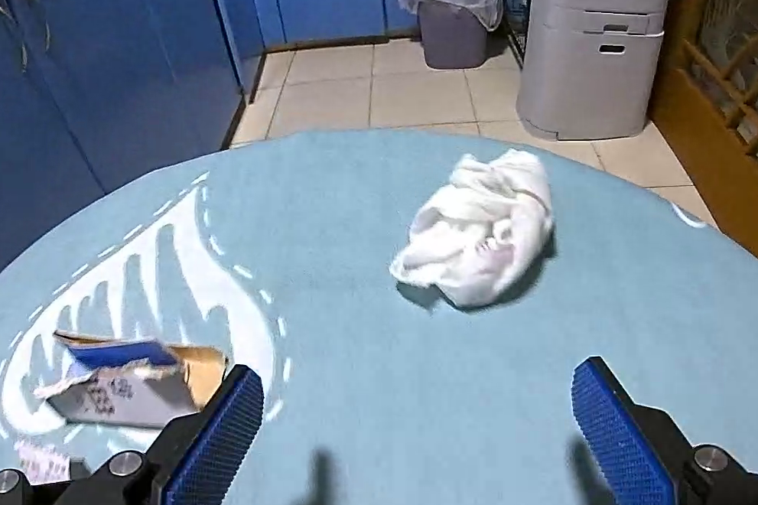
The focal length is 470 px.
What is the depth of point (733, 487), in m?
0.058
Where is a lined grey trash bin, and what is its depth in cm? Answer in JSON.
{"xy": [454, 16], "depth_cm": 130.5}
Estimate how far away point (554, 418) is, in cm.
15.4
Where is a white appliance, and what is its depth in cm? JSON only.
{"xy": [602, 4], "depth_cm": 91.2}
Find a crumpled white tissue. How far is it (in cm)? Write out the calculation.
Location: (483, 230)
Endpoints: (433, 193), (531, 267)
Size in the image = √((531 - 433)² + (267 - 193)²) = 123 px
Physical size ≈ 5.1 cm
Depth = focal length × physical size / size in the image = 470 × 5.1 / 123 = 19.5 cm
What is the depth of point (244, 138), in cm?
129.6
